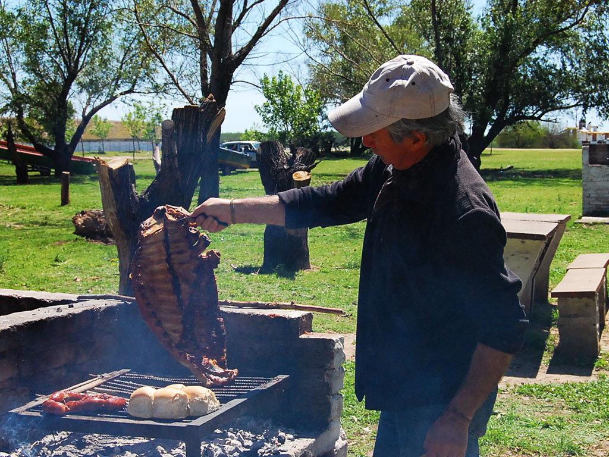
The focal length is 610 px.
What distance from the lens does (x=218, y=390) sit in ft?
9.55

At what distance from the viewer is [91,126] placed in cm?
6469

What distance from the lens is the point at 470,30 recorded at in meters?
19.6

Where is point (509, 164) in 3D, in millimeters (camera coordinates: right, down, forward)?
(10262, -3193, 30594)

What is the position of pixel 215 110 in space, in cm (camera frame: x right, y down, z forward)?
(-92, -122, 636)

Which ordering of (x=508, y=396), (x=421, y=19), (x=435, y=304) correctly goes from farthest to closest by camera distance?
(x=421, y=19), (x=508, y=396), (x=435, y=304)

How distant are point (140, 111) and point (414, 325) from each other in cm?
4330

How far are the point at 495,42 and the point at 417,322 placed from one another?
20.1 meters

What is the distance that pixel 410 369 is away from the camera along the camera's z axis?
2.15m

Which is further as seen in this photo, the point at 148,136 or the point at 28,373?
the point at 148,136

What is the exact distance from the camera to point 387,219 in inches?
86.6

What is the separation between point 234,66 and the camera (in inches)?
462

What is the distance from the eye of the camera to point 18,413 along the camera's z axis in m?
2.61

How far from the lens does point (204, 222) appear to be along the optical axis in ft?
9.50

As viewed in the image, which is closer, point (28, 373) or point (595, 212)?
point (28, 373)

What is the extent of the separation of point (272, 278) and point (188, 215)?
538 cm

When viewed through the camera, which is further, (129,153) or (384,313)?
(129,153)

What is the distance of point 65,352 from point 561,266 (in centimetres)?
763

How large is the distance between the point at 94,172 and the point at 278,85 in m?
8.98

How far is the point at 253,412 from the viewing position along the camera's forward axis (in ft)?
10.1

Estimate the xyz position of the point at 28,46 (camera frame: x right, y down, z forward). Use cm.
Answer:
(-1022, -675, 2267)

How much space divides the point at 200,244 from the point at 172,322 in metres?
0.42

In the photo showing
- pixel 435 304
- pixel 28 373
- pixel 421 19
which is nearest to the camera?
pixel 435 304
